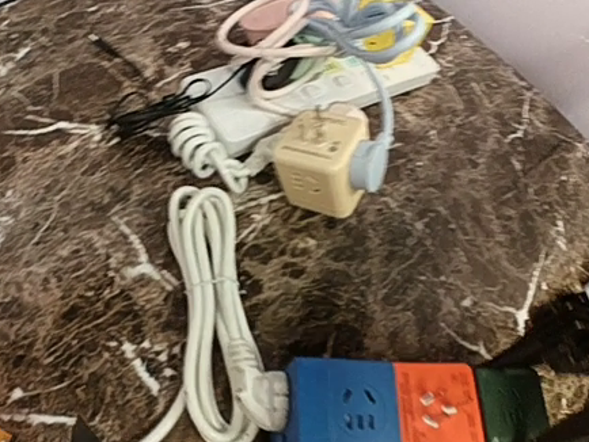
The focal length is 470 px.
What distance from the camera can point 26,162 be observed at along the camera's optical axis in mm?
315

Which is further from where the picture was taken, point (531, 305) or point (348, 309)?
point (531, 305)

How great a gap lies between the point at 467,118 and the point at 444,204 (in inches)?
6.19

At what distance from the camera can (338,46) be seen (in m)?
0.326

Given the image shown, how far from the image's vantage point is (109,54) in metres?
0.397

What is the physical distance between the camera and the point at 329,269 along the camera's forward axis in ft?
1.164

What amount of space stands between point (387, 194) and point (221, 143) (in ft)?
0.515

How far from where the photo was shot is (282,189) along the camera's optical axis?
14.93 inches

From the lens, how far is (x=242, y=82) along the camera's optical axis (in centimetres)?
37.6

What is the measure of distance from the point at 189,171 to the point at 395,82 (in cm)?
24.1

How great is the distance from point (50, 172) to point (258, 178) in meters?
0.165

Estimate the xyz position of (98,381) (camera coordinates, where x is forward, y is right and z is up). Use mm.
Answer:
(258, -121, -98)

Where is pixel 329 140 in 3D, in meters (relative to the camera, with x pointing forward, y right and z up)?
(0.325, 0.024, 0.057)

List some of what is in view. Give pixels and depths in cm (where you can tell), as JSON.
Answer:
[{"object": "blue socket cube", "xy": [337, 414], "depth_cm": 22.4}, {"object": "counter", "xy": [45, 182], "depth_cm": 31.3}, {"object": "limp cable", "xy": [201, 289]}, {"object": "white plug", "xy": [255, 388], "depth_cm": 24.0}]

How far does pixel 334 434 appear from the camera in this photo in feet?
0.709

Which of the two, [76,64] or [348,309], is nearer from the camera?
[348,309]

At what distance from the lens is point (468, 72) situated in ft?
1.943

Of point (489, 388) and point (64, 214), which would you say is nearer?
point (489, 388)
